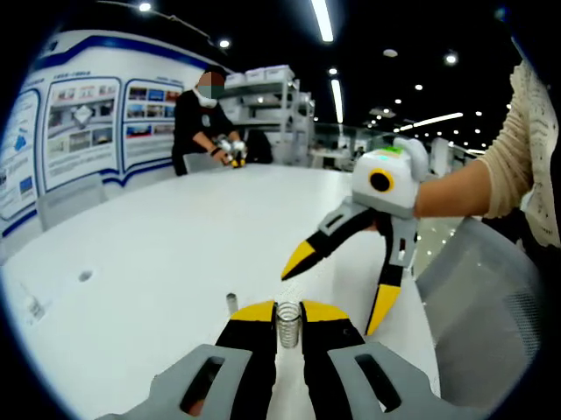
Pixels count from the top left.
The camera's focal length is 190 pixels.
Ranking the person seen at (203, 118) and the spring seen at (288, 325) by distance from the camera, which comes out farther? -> The person
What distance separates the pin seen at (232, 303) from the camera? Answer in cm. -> 17.6 centimetres
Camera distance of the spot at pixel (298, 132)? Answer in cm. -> 309.8 centimetres
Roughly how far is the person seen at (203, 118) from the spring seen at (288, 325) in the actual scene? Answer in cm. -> 148.1 centimetres
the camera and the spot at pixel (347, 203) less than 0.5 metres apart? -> Yes
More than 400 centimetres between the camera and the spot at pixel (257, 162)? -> No
